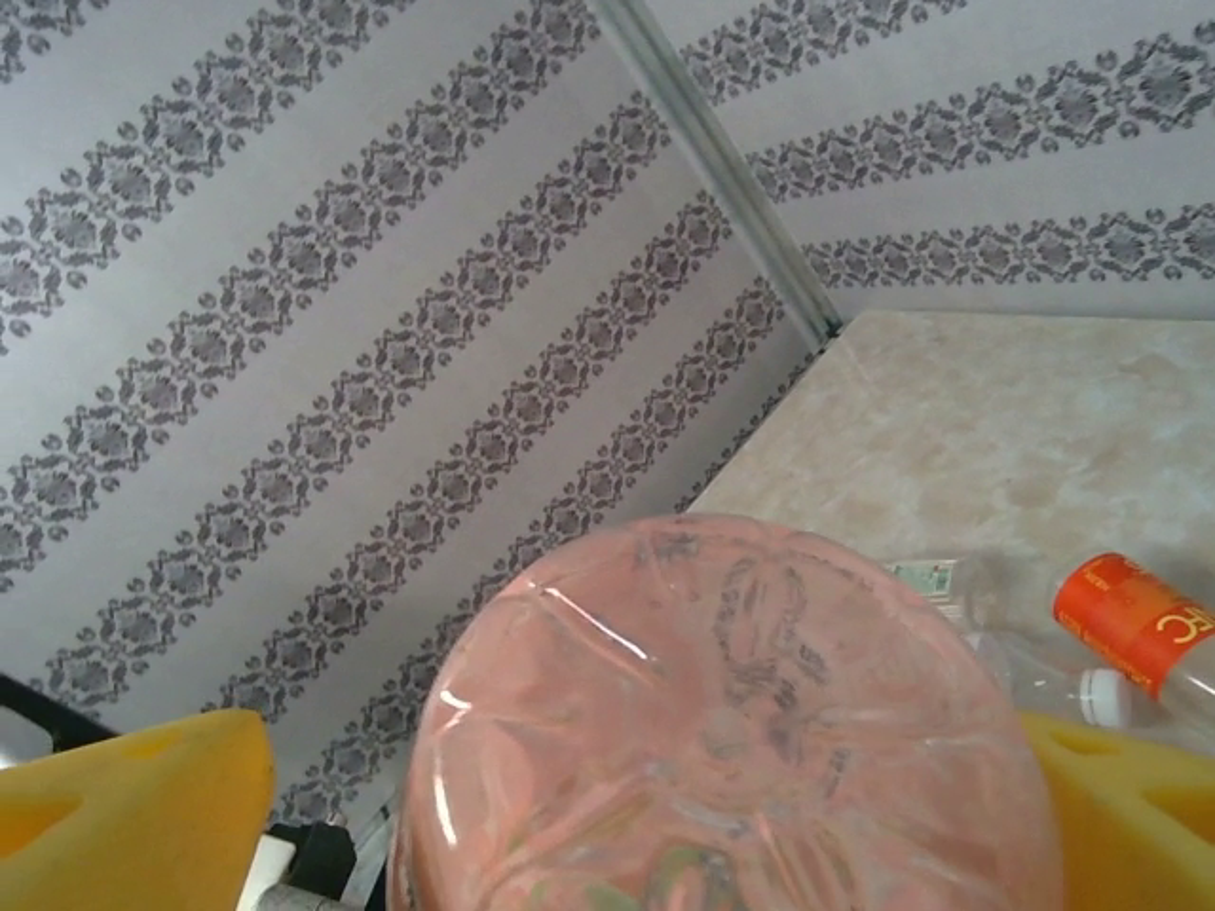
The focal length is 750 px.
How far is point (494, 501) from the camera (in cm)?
83.9
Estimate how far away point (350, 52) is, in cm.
68.5
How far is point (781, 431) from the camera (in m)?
0.864
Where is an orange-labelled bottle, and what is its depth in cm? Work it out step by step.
Position in the image: (1124, 612)
Edge pixels: (1125, 673), (1185, 598)
Size in pixels = √((1185 - 1125)² + (673 - 598)²) = 96 px
True size ≈ 5.4 cm
Depth = focal length × true size / size in pixels = 750 × 5.4 / 96 = 42.2 cm
